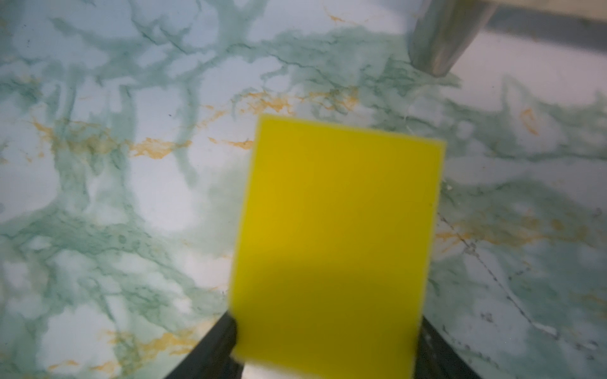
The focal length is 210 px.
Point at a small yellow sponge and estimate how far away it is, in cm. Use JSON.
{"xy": [327, 287], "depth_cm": 7.5}
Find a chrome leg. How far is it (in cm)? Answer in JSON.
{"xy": [452, 33], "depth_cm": 8.2}
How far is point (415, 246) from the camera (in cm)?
7.3
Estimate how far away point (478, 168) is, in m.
0.100
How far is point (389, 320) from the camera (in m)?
0.073
